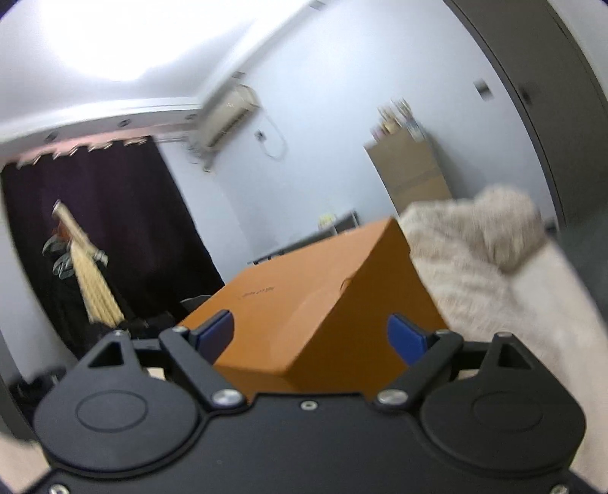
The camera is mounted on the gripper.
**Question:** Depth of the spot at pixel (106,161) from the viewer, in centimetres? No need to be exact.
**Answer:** 195

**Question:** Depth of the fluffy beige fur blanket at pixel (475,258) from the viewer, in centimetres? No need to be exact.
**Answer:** 58

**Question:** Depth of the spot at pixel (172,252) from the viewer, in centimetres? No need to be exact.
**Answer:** 225

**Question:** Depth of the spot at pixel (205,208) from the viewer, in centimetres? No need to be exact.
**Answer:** 282

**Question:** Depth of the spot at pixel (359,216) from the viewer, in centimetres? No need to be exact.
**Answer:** 237

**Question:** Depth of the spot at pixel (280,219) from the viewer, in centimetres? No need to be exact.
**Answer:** 283

